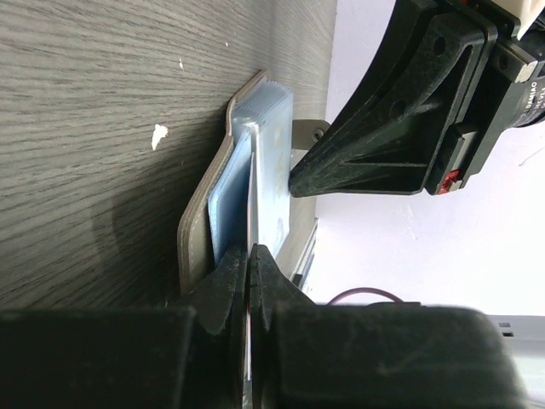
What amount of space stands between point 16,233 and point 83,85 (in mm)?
36

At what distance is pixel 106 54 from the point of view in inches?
3.44

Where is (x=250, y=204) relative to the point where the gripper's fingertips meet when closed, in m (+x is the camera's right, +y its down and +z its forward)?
(0.001, -0.019, 0.007)

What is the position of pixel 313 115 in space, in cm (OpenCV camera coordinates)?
(5.1, -11.1, 46.6)

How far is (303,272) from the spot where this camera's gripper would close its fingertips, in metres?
0.425

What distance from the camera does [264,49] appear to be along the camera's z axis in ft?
0.716

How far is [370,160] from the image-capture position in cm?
21.4

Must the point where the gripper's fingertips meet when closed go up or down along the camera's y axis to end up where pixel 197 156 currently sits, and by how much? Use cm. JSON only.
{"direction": "up", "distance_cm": 3.8}

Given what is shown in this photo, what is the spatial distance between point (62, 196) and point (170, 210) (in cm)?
5.3

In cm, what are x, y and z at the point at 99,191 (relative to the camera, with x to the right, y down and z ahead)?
(-4.4, -0.3, 9.1)

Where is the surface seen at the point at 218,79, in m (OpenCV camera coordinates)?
(-0.023, -0.054, 0.158)

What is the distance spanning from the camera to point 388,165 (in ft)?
0.707

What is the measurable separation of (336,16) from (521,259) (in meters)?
0.491

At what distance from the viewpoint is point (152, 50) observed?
0.107 m

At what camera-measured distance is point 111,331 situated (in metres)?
0.032

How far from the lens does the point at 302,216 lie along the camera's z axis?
1.612 feet

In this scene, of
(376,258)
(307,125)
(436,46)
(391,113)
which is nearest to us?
(436,46)

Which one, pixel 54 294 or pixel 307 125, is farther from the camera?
pixel 307 125

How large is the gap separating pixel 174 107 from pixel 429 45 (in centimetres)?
12.0

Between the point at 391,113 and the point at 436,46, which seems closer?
the point at 436,46

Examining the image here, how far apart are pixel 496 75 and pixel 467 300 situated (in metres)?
0.589

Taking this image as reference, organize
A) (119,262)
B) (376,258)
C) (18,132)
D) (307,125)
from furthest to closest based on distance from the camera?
(376,258)
(307,125)
(119,262)
(18,132)

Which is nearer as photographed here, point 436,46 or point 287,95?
point 436,46

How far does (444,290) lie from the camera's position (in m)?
0.664

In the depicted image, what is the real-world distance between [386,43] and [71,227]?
177 mm

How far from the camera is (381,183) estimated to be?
23.0 cm

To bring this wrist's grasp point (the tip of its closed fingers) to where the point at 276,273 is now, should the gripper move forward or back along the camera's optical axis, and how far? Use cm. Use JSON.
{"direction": "back", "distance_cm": 4.4}
